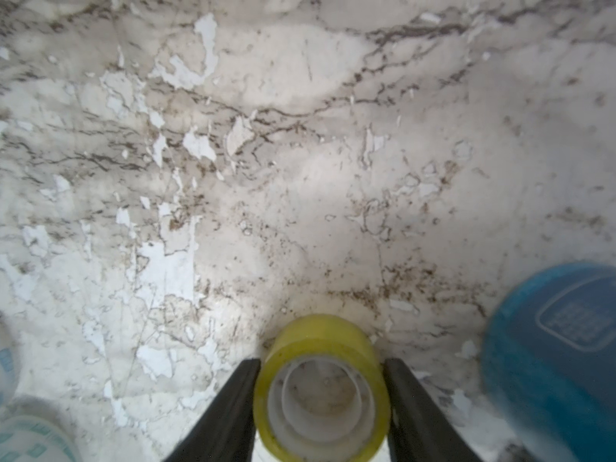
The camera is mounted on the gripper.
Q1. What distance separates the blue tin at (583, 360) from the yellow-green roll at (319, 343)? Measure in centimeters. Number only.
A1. 6.9

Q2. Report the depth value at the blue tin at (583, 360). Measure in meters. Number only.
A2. 0.064

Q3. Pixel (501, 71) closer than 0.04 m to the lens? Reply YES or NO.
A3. NO

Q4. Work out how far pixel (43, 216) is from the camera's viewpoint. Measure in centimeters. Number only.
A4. 10.4

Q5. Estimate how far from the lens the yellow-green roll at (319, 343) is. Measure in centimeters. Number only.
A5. 8.1

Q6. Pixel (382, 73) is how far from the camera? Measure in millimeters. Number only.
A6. 85

